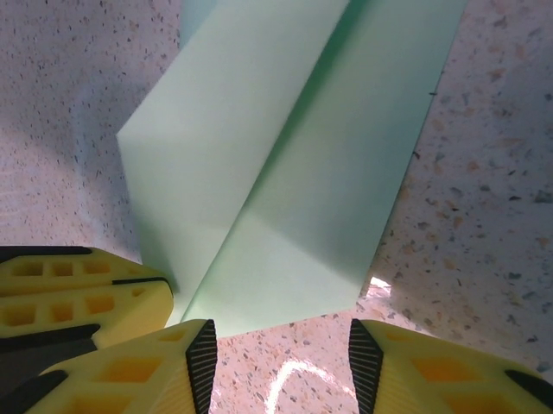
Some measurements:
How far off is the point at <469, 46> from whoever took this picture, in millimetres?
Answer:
76 millimetres.
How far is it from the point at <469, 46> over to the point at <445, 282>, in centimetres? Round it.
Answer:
6 centimetres.
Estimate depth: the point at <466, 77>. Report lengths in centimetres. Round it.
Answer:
8 centimetres.
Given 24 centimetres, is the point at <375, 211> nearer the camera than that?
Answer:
Yes.
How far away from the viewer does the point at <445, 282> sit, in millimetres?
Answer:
91 millimetres.
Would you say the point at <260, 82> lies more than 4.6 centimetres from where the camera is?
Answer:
Yes.
